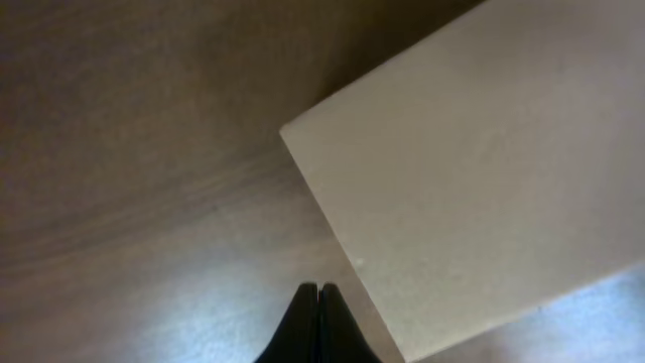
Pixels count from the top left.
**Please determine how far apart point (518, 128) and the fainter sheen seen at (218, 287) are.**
28.2 cm

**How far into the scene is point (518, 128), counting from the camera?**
15.0 cm

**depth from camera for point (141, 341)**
33.6 cm

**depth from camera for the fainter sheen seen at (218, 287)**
31.4 cm

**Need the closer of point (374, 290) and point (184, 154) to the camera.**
point (374, 290)

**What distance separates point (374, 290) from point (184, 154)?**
20.6 cm

